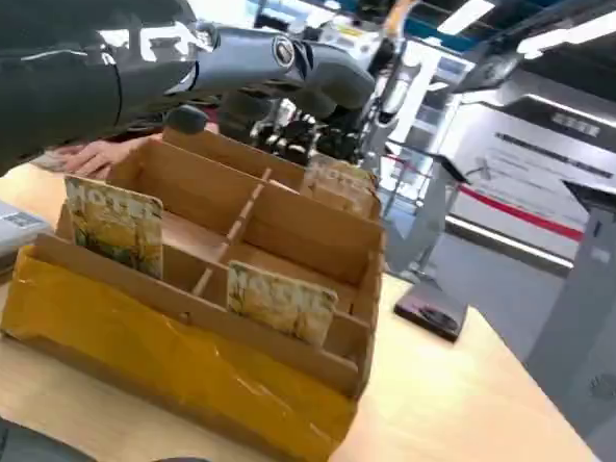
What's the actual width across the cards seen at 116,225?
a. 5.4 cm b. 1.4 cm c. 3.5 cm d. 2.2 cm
a
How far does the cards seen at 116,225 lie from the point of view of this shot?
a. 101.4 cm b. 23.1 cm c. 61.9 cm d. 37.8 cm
b
